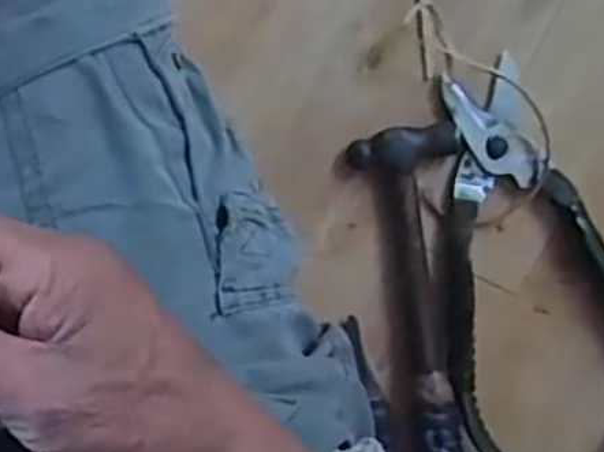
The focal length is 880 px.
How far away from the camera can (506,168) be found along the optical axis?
454 millimetres

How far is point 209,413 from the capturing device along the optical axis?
25.2 cm

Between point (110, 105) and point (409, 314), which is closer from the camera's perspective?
point (110, 105)

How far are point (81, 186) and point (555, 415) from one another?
28.4 cm

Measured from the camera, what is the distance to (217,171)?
38.7cm

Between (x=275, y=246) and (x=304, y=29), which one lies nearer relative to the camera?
(x=275, y=246)

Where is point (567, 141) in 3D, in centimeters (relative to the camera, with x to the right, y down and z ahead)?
(13.5, -4.2, 47.0)

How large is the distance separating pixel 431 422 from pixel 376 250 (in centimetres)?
9.2

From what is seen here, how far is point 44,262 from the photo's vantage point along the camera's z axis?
0.24 meters

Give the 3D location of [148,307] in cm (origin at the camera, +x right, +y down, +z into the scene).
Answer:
(-4.4, 2.4, 25.0)

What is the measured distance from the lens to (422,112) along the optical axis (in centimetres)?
45.9

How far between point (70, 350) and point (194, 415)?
40mm

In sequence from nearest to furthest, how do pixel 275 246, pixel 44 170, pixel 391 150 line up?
pixel 44 170 < pixel 275 246 < pixel 391 150

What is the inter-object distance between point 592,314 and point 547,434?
68 millimetres

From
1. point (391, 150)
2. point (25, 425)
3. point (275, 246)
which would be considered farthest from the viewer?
point (391, 150)

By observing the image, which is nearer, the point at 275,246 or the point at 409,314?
the point at 275,246

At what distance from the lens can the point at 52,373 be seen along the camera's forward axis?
0.777 feet

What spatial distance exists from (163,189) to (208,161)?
34 mm

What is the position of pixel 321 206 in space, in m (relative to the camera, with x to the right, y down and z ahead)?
(0.010, -0.010, 0.466)

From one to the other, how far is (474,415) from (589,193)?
5.14 inches

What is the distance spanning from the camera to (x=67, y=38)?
1.168 feet

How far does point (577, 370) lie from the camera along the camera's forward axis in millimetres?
475

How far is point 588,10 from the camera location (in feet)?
1.51
